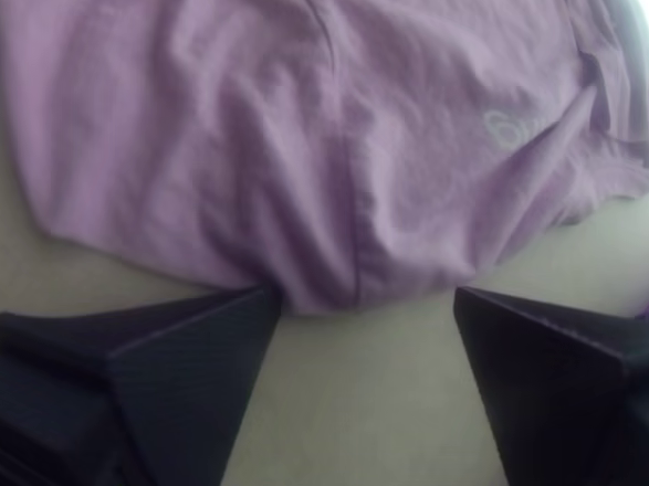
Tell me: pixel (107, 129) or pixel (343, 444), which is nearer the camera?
Pixel (107, 129).
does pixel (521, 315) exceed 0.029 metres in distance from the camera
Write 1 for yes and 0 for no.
1
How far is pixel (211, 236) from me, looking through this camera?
Around 0.111 metres.
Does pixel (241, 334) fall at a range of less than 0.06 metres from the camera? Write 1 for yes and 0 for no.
0
